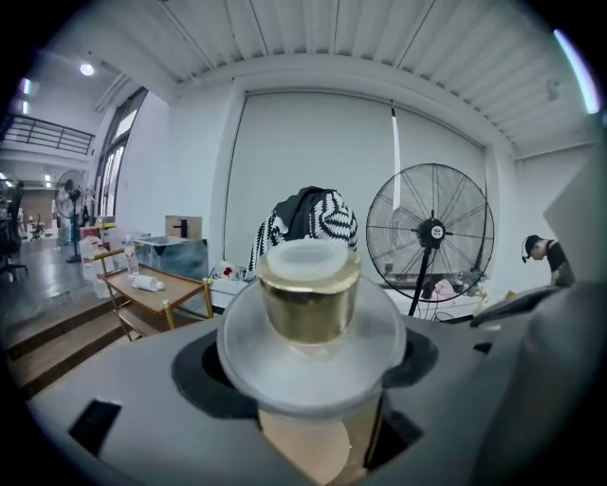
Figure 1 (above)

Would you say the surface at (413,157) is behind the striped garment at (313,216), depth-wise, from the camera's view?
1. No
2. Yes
2.
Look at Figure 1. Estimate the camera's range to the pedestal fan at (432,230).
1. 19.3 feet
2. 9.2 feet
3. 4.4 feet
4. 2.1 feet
4.
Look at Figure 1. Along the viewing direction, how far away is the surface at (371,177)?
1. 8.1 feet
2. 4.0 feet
2.
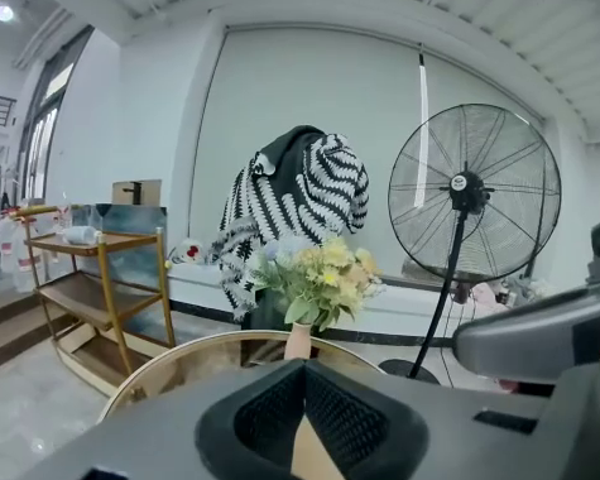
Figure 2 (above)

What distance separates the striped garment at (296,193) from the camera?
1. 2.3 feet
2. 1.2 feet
1.
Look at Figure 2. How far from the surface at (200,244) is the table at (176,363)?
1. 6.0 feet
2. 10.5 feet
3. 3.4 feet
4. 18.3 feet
3.
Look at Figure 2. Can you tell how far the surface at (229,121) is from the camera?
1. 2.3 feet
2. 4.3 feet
2.
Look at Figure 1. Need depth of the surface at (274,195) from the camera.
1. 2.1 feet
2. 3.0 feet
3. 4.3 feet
3.
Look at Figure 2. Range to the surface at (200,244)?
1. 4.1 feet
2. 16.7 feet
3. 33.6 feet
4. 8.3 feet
1.
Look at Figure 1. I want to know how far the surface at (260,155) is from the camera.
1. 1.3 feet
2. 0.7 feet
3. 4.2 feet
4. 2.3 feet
3.
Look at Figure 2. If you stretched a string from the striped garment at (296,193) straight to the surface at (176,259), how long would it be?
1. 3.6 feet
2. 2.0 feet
1.
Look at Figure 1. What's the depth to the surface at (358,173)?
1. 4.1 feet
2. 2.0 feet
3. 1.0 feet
1.
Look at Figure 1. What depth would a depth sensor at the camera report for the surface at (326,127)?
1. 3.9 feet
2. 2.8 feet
1.
